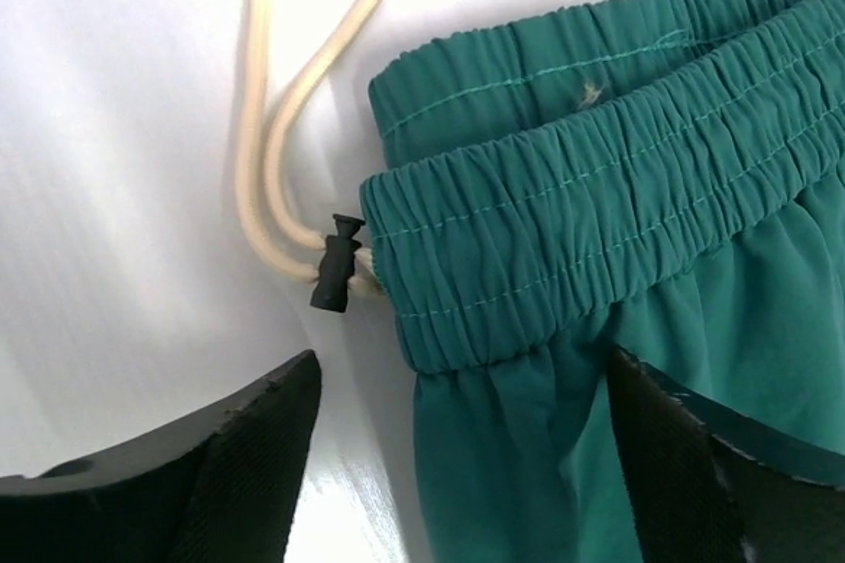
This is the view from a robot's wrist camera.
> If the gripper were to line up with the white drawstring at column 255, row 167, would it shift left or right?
left
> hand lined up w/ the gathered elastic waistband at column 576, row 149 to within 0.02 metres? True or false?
false
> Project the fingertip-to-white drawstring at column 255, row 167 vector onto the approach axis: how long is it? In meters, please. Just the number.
0.028
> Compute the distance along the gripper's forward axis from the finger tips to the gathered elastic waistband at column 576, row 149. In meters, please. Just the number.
0.024
